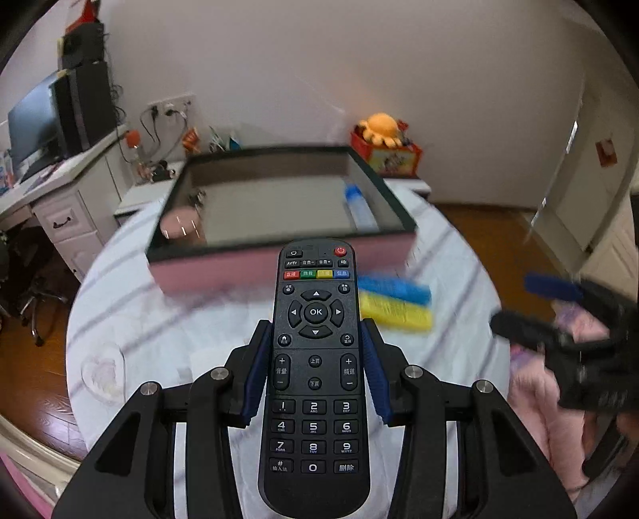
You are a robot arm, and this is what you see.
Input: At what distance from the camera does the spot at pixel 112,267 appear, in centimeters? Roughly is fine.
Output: 24 centimeters
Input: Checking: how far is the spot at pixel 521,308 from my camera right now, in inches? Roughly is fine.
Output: 43 inches
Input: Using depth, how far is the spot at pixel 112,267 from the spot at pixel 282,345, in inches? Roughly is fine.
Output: 11 inches
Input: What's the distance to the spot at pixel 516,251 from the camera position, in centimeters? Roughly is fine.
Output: 148 centimeters
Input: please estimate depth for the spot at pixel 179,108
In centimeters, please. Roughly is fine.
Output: 85 centimeters
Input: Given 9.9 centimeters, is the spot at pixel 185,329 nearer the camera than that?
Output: no
